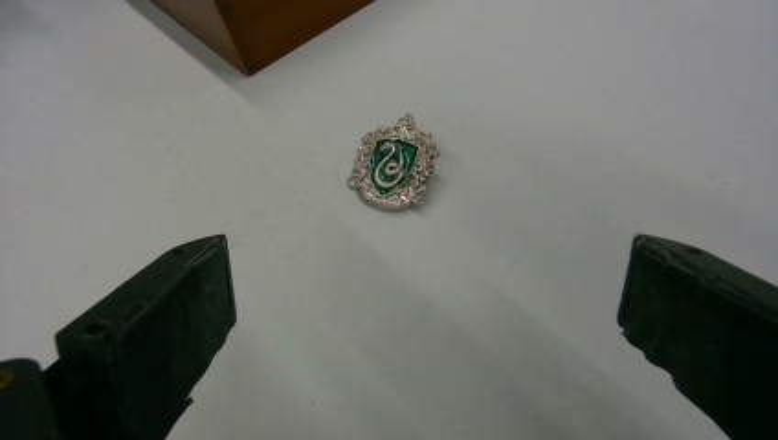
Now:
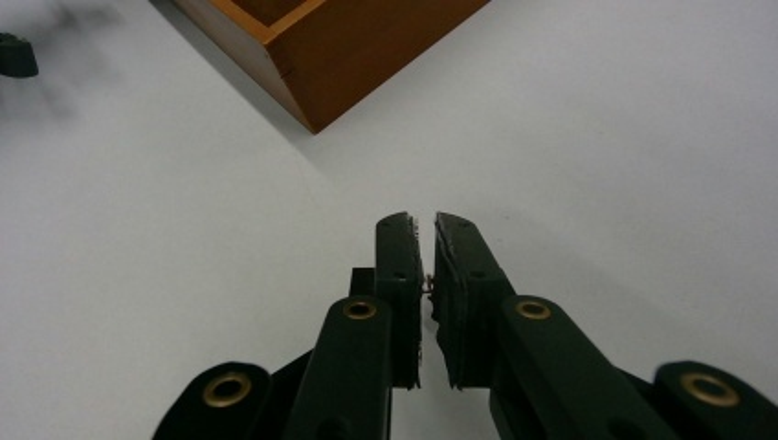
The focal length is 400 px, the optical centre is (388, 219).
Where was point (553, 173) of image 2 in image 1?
[446, 105]
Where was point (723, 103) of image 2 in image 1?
[570, 60]
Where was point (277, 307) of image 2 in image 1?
[210, 207]
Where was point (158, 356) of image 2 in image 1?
[91, 253]
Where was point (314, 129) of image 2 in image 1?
[248, 71]
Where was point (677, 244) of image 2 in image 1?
[534, 151]
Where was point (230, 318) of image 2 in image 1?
[164, 218]
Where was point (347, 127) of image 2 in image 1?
[278, 71]
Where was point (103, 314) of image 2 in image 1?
[30, 223]
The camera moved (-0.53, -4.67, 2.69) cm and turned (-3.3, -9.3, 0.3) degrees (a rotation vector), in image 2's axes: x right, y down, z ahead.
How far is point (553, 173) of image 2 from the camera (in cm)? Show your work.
Match in image 1: (446, 105)
Lens distortion: small
Corrected for the turn = (446, 105) rotated by (3.3, 9.3, -0.3) degrees = (516, 74)
Shift in y = 74 − 173 = -99 px
Pixels from centre = 74 − 219 = -145 px
Depth = (focal length × move down − pixels from centre × move ahead) / shift = (400 × (-4.67) − (-145) × 2.69) / (-99) = (-1868 − (-390.05)) / (-99) = -1477.95 / (-99) = 14.9 cm
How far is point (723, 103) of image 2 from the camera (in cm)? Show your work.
Match in image 1: (570, 60)
Lens distortion: small
Corrected for the turn = (570, 60) rotated by (3.3, 9.3, -0.3) degrees = (661, 14)
Shift in y = 14 − 103 = -89 px
Pixels from centre = 14 − 219 = -205 px
Depth = (focal length × move down − pixels from centre × move ahead) / shift = (400 × (-4.67) − (-205) × 2.69) / (-89) = (-1868 − (-551.45)) / (-89) = -1316.55 / (-89) = 14.8 cm
